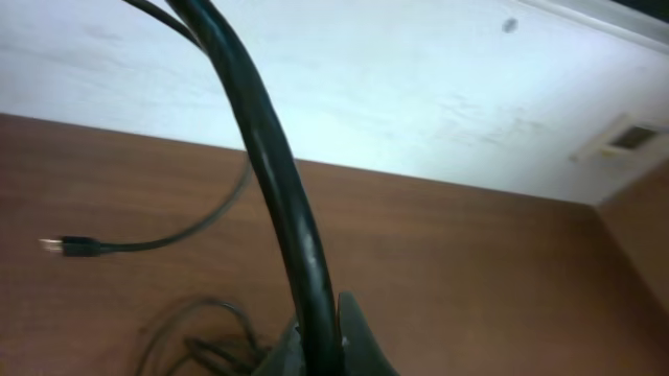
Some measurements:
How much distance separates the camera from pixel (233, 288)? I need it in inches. 18.2 in
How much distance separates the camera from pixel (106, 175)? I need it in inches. 19.8 in
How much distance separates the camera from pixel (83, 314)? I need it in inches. 15.2 in
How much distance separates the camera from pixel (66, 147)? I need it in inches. 20.1 in
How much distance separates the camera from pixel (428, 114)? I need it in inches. 23.5 in
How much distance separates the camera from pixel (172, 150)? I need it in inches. 22.5 in
